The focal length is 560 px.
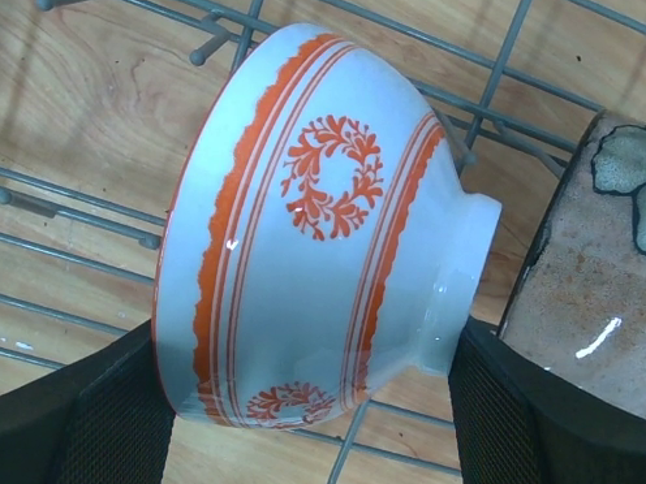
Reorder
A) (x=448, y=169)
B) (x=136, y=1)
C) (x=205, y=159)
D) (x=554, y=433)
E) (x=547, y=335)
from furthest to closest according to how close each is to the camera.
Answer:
(x=136, y=1)
(x=547, y=335)
(x=448, y=169)
(x=205, y=159)
(x=554, y=433)

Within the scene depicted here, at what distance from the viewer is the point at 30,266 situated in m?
0.288

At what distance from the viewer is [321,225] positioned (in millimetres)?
110

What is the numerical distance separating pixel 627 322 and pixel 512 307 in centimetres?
3.3

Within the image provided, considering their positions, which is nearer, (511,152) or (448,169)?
(448,169)

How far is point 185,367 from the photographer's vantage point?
114 millimetres

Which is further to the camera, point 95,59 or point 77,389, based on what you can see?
point 95,59

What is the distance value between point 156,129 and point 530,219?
0.201 metres

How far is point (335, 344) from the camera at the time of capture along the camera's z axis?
0.376ft

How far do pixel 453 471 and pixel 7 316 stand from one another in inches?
10.41

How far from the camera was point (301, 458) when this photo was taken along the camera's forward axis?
0.324m

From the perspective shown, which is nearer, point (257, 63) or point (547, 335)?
point (257, 63)

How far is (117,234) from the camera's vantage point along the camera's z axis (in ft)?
0.943

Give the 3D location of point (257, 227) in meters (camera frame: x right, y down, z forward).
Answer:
(-0.012, -0.003, 0.106)

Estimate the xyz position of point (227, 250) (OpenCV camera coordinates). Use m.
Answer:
(-0.018, 0.002, 0.106)

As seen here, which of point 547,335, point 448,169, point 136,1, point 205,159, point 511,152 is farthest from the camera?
point 511,152

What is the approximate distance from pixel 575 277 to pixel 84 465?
13.6 cm

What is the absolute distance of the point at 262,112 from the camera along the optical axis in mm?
109

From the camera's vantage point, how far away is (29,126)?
0.896 feet

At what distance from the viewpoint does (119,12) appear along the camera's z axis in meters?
0.264

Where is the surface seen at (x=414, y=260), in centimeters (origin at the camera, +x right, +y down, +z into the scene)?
(2.0, 0.4, 11.8)

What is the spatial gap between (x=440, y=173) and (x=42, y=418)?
9.0cm

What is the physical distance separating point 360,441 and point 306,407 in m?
0.220
